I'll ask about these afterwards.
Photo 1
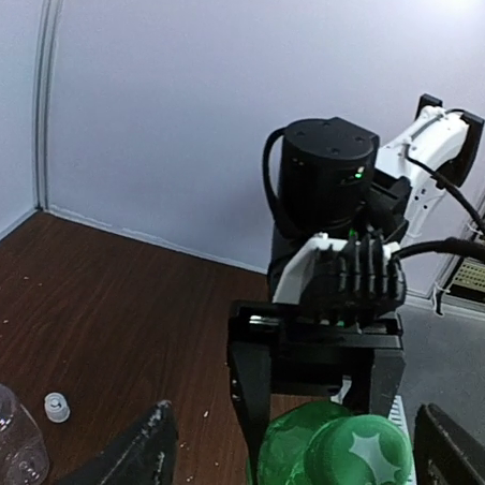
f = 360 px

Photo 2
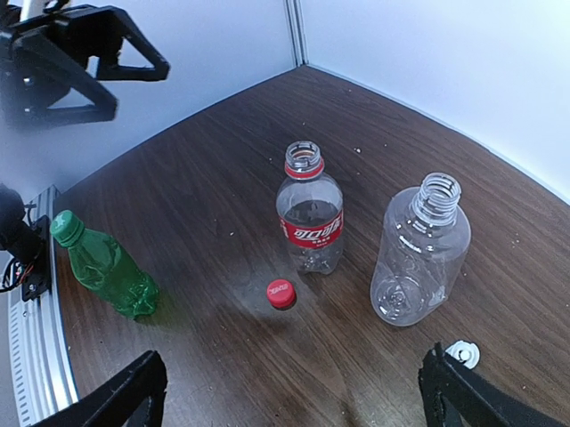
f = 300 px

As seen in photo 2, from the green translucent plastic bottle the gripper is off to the right.
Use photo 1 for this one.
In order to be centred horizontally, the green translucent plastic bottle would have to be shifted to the left.
